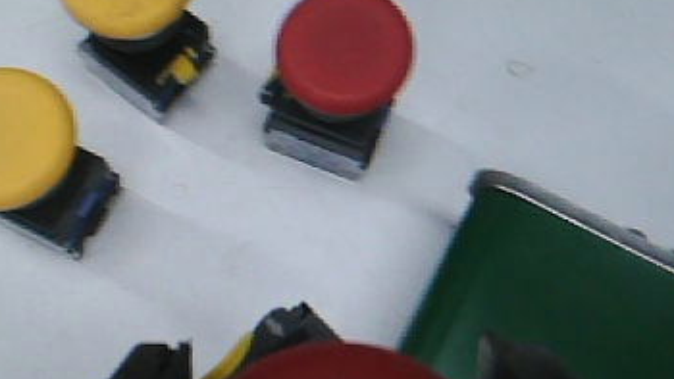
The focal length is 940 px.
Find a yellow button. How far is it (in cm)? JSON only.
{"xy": [2, 127], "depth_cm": 24.4}
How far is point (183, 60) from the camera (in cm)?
29.1
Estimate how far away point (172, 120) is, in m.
0.33
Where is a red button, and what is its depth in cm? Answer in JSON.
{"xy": [343, 41], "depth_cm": 25.5}
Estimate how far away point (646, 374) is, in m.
0.24
